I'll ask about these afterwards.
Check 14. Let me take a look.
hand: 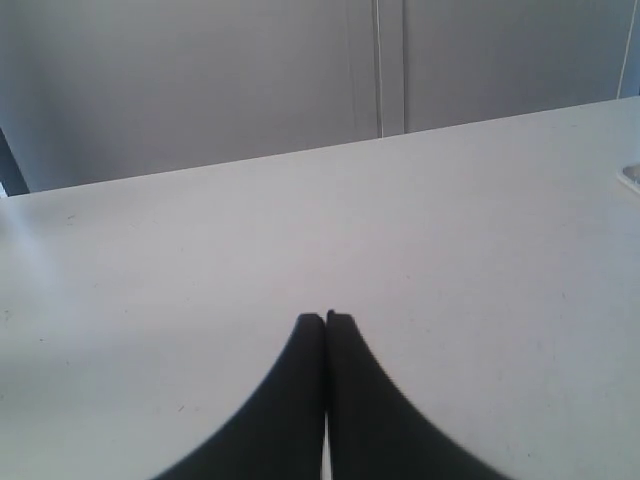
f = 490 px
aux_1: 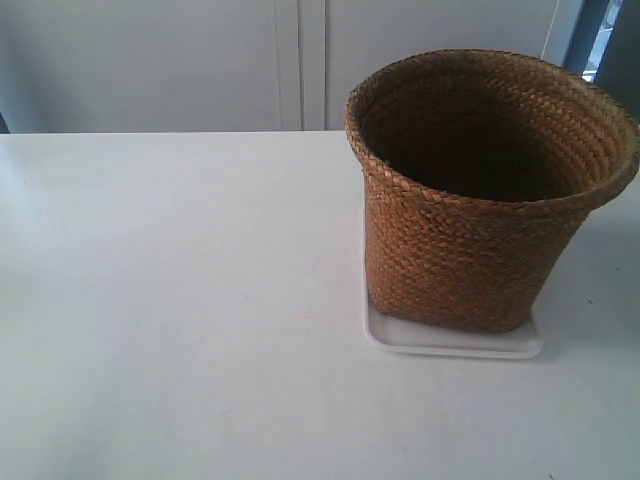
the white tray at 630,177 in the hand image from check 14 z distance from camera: 52.9 cm
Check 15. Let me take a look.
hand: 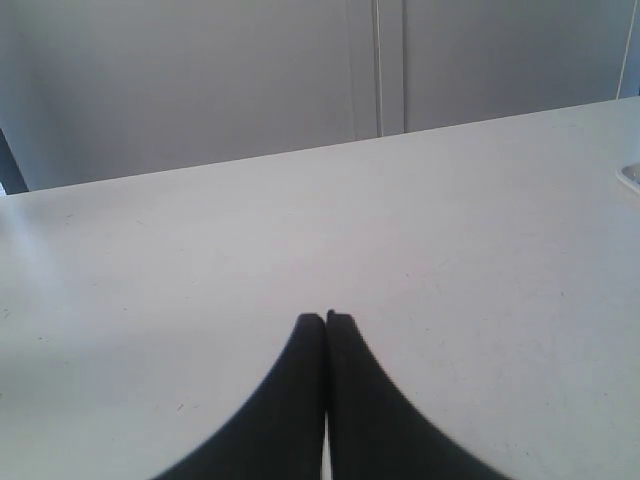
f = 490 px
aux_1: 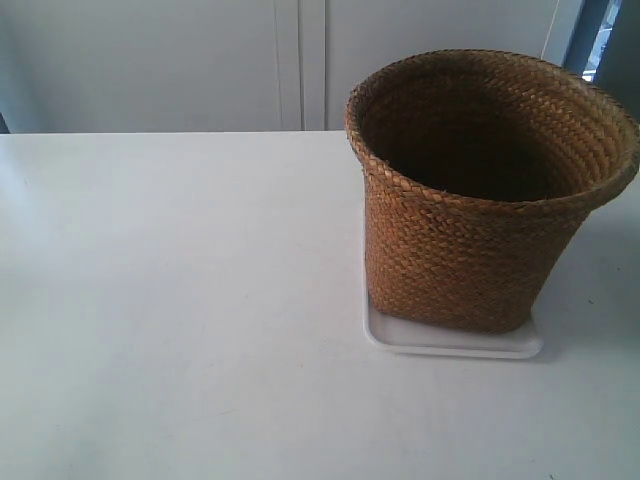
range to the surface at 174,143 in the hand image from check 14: 101.7 cm
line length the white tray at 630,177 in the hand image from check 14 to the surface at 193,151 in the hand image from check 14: 78.1 cm
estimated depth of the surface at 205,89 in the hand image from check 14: 97.4 cm
